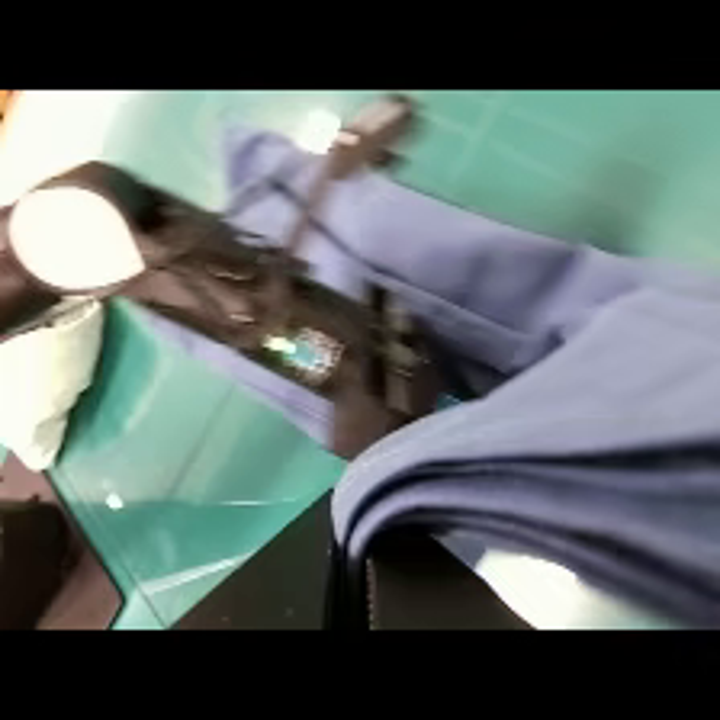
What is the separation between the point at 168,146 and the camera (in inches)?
28.18

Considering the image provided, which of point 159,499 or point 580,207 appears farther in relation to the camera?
point 159,499

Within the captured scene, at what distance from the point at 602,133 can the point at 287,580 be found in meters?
0.398

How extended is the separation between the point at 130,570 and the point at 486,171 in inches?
18.57

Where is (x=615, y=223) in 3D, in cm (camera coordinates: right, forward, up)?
(17.2, 41.8, 10.0)

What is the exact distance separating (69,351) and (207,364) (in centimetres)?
15.9

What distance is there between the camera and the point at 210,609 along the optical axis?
108mm

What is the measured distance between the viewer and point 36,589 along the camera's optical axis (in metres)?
0.739

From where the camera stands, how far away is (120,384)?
73.3 cm

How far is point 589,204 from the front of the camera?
42.9 centimetres

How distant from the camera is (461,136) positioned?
0.493 m

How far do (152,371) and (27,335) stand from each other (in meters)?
0.121

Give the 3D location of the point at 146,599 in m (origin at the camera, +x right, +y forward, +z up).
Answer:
(-0.152, 0.673, -0.182)

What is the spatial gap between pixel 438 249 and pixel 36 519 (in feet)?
1.685

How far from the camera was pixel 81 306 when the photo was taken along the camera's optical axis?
0.730 metres

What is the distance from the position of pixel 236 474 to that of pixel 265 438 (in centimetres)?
4.4

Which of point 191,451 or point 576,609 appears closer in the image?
point 576,609

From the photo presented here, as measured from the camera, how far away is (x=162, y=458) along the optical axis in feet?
2.234

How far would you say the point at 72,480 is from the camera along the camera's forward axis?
771mm

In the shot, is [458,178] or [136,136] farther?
[136,136]

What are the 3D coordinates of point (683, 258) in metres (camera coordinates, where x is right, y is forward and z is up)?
(0.197, 0.392, 0.075)
